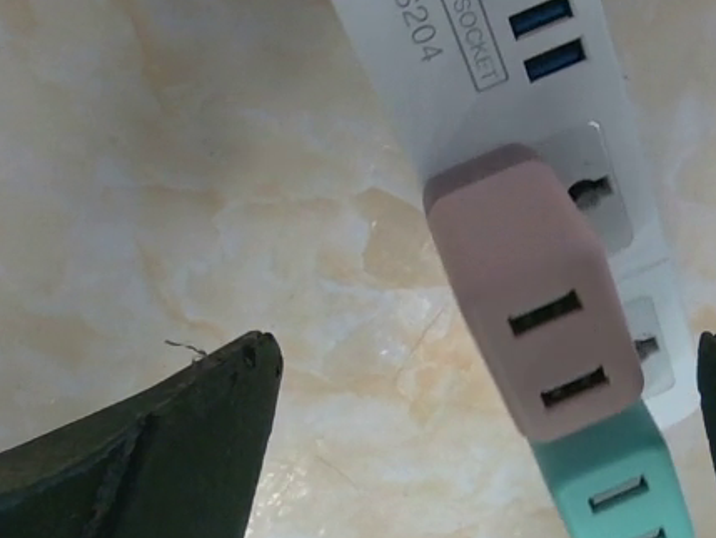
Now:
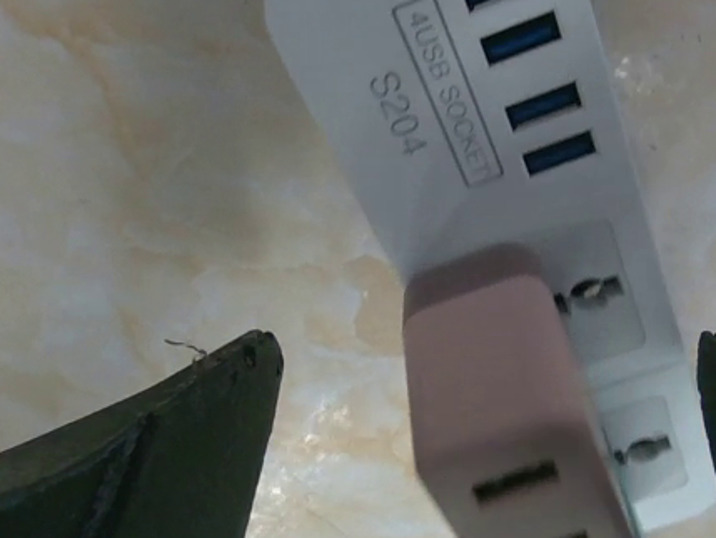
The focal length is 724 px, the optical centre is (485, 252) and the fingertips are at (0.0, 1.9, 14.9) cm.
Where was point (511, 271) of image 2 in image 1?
[522, 158]
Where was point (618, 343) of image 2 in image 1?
[609, 243]
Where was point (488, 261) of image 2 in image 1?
[498, 155]
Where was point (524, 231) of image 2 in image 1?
[527, 133]
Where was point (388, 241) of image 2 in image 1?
[407, 146]
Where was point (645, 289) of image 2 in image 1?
[631, 191]
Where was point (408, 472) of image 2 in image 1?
[412, 409]
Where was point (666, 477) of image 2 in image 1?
[656, 379]
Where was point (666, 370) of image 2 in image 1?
[653, 268]
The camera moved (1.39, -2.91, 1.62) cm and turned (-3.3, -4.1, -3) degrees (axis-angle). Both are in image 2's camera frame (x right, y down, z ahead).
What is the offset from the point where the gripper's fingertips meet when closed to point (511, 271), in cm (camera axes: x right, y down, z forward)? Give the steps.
In image 1: (522, 158)
Lens distortion: small
With the camera's turn undone = (522, 158) rotated by (3.3, 4.1, 3) degrees = (581, 118)
Disparity in y = 118 - 271 = -153 px
Pixels from centre = 118 - 252 = -134 px
Depth = (focal length · move down - pixels from centre · move ahead) / disparity = (724 · (-2.91) - (-134) · 1.62) / (-153) = (-2106.84 - (-217.08)) / (-153) = -1889.76 / (-153) = 12.4 cm
Right of the camera = (x - centre x) · depth / focal length = (511 - 485) · 12.4 / 724 = 0.4 cm
Down from the camera = (y - centre y) · depth / focal length = (271 - 252) · 12.4 / 724 = 0.3 cm
From the fingertips = (right, down, depth) - fingertips = (0.4, 0.3, 12.4) - (0.0, 1.9, 14.9) = (0.4, -1.6, -2.5) cm
Between the fingers? no
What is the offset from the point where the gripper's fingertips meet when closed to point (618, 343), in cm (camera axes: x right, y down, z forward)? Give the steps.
In image 1: (609, 243)
Lens distortion: small
With the camera's turn undone = (609, 243) rotated by (3.3, 4.1, 3) degrees = (665, 209)
Disparity in y = 209 - 343 = -134 px
Pixels from centre = 209 - 252 = -43 px
Depth = (focal length · move down - pixels from centre · move ahead) / disparity = (724 · (-2.91) - (-43) · 1.62) / (-134) = (-2106.84 - (-69.66)) / (-134) = -2037.18 / (-134) = 15.2 cm
Right of the camera = (x - centre x) · depth / focal length = (618 - 485) · 15.2 / 724 = 2.8 cm
Down from the camera = (y - centre y) · depth / focal length = (343 - 252) · 15.2 / 724 = 1.9 cm
From the fingertips = (right, down, depth) - fingertips = (2.8, 1.9, 15.2) - (0.0, 1.9, 14.9) = (2.8, 0.0, 0.3) cm
Between the fingers? maybe
